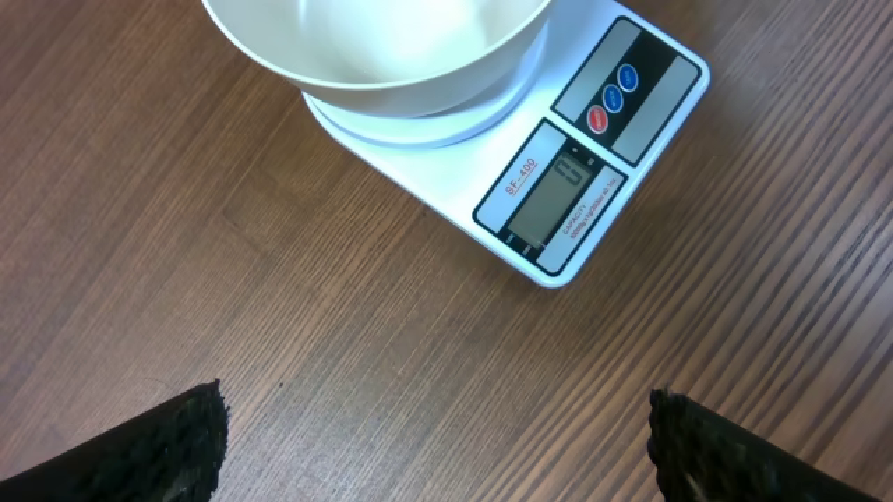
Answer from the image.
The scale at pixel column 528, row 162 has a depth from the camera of 240 mm.
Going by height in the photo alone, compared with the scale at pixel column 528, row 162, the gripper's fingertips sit lower.
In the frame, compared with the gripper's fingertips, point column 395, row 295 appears higher.
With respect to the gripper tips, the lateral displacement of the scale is 43 mm right.
